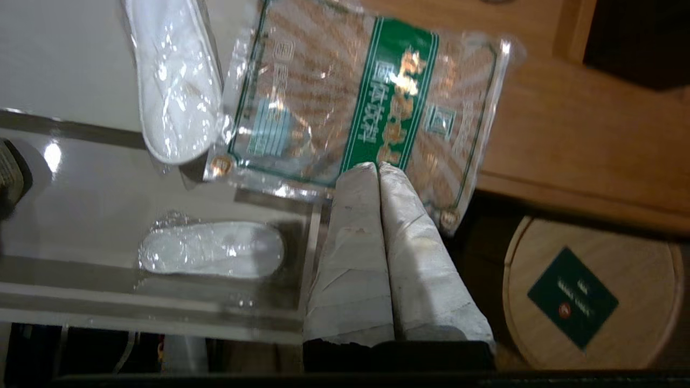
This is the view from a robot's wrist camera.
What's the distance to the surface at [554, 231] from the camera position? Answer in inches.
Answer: About 28 inches.
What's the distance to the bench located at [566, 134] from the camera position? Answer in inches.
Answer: About 17 inches.
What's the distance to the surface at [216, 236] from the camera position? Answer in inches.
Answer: About 27 inches.
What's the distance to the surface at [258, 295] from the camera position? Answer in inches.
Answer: About 27 inches.
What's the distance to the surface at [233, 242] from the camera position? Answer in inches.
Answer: About 26 inches.
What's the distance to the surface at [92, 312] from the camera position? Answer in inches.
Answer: About 20 inches.
